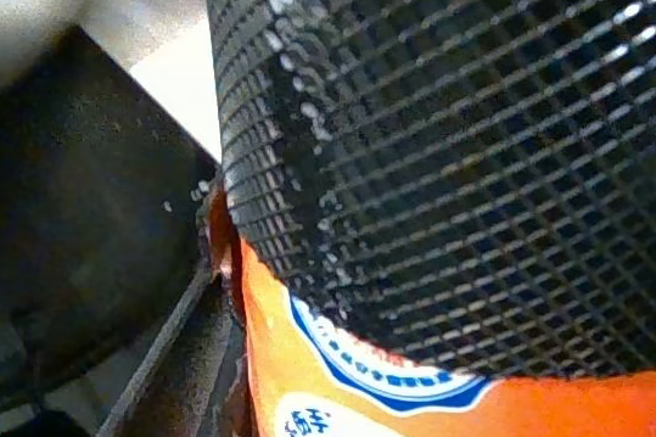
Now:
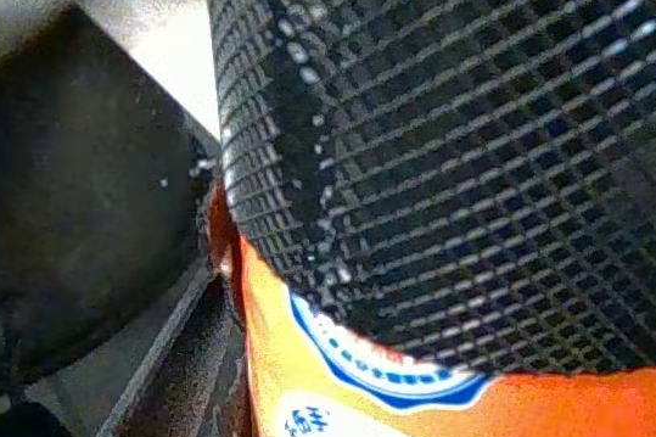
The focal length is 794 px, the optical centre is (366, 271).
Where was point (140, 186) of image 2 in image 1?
[146, 202]
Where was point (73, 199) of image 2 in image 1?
[83, 222]
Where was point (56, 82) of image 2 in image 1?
[61, 104]
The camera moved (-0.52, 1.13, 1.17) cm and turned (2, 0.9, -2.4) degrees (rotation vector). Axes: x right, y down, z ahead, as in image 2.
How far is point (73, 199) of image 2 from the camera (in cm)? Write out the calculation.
In image 1: (83, 222)
Lens distortion: small
With the camera's turn undone = (83, 222) rotated by (-2, -0.9, 2.4) degrees = (71, 237)
Disparity in y = 237 - 199 = 38 px
Pixels from centre = 237 - 271 = -34 px
Depth = (focal length * move down - pixels from centre * move ahead) / disparity = (794 * 1.13 - (-34) * 1.17) / 38 = (897.22 - (-39.78)) / 38 = 937 / 38 = 24.7 cm
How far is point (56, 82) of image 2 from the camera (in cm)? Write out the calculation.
In image 1: (61, 104)
Lens distortion: small
With the camera's turn undone = (61, 104) rotated by (-2, -0.9, 2.4) degrees = (55, 119)
Disparity in y = 119 - 82 = 37 px
Pixels from centre = 119 - 271 = -152 px
Depth = (focal length * move down - pixels from centre * move ahead) / disparity = (794 * 1.13 - (-152) * 1.17) / 37 = (897.22 - (-177.84)) / 37 = 1075.06 / 37 = 29.1 cm
